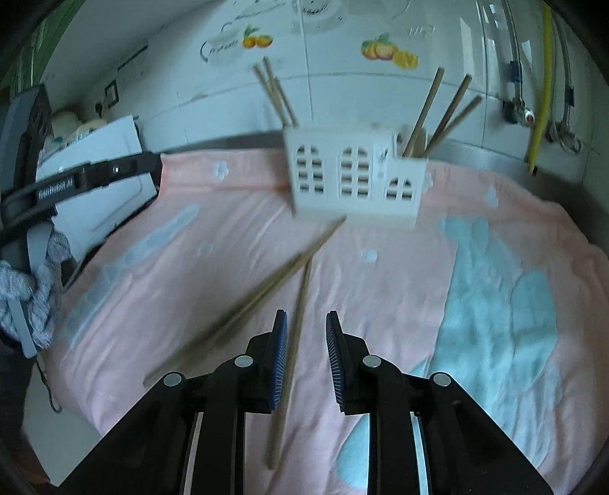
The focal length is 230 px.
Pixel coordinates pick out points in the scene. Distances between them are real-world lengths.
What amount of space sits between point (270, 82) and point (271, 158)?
0.188 metres

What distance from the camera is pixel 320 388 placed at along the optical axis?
16.9 centimetres

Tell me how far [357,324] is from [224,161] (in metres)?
0.435

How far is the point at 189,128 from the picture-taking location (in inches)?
18.27

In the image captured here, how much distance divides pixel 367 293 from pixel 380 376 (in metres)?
0.177

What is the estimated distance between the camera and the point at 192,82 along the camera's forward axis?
37.6cm

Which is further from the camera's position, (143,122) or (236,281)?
(143,122)

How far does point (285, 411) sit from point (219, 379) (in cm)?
12.0

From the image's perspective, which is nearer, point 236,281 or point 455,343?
point 455,343

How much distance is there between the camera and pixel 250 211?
0.398m

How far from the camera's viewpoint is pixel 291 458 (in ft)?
0.408

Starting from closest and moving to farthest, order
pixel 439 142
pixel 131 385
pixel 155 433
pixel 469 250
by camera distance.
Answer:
pixel 155 433
pixel 131 385
pixel 439 142
pixel 469 250

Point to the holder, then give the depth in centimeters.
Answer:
(354, 179), 29.1 centimeters

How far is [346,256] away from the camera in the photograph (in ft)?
0.944

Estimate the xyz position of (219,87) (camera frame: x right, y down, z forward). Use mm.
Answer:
(-181, -369, 379)

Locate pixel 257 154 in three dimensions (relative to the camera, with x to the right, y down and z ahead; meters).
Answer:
(-0.092, -0.208, 0.428)

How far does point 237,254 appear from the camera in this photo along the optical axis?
310 mm

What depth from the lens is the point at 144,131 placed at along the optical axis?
1.621 feet
